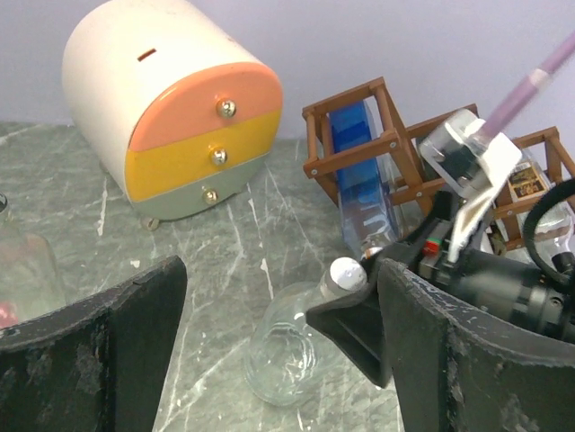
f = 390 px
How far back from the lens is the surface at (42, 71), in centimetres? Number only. 57.5
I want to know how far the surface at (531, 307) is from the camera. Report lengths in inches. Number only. 8.1
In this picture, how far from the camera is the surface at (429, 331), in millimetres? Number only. 92
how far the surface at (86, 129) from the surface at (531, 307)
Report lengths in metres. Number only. 0.491
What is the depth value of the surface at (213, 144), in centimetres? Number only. 48.7
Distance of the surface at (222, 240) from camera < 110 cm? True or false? True
